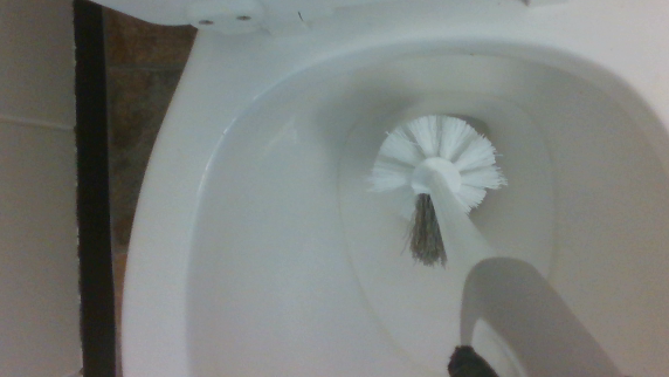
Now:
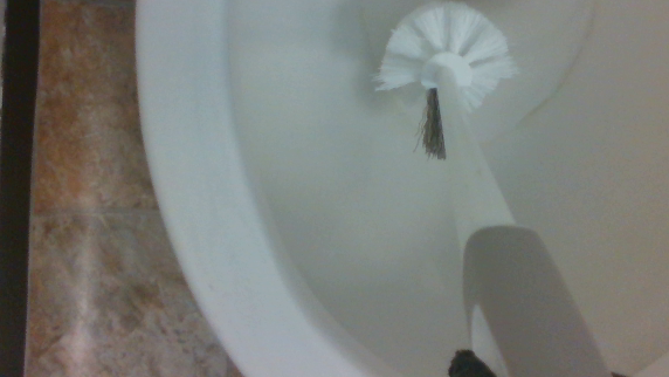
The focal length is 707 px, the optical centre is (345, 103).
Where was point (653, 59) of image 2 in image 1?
[606, 286]
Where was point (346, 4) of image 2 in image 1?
[333, 263]
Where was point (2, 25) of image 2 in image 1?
[79, 294]
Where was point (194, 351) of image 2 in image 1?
out of view
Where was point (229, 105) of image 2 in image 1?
out of view
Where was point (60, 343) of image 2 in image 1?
out of view
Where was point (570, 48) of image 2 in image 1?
[542, 271]
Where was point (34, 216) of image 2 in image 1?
out of view
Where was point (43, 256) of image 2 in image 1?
out of view
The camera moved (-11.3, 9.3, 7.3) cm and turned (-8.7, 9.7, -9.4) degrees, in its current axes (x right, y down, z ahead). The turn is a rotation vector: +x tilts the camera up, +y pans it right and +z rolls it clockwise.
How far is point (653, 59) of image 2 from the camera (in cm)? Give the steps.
In image 1: (606, 286)
Lens distortion: small
Corrected for the turn = (606, 286) rotated by (8.7, -9.7, 9.4) degrees = (450, 198)
Parallax in x = 450 - 653 = -203 px
Pixels from centre = 450 - 345 = 105 px
Depth = (focal length · move right - pixels from centre · move ahead) / parallax = (707 · (-11.3) - 105 · 7.3) / (-203) = (-7989.1 - 766.5) / (-203) = -8755.6 / (-203) = 43.1 cm
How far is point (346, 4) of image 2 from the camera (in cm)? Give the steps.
In image 1: (333, 263)
Lens distortion: small
Corrected for the turn = (333, 263) rotated by (8.7, -9.7, 9.4) degrees = (196, 141)
Parallax in x = 196 - 346 = -150 px
Pixels from centre = 196 - 345 = -149 px
Depth = (focal length · move right - pixels from centre · move ahead) / parallax = (707 · (-11.3) - (-149) · 7.3) / (-150) = (-7989.1 - (-1087.7)) / (-150) = -6901.4 / (-150) = 46.0 cm
